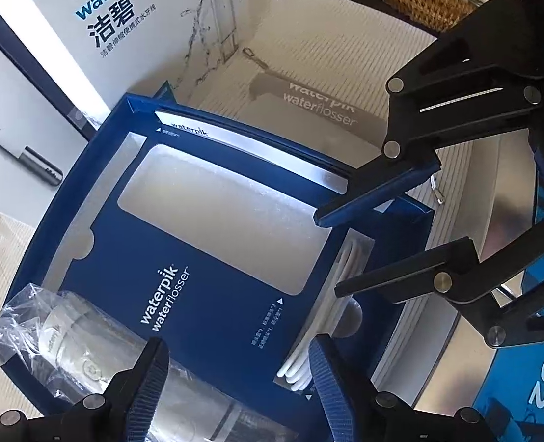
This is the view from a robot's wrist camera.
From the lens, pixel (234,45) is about 11 inches away.
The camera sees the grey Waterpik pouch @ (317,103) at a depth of 9 inches.
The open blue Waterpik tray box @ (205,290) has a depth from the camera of 6 inches.
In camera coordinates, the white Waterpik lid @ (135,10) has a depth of 6 inches.
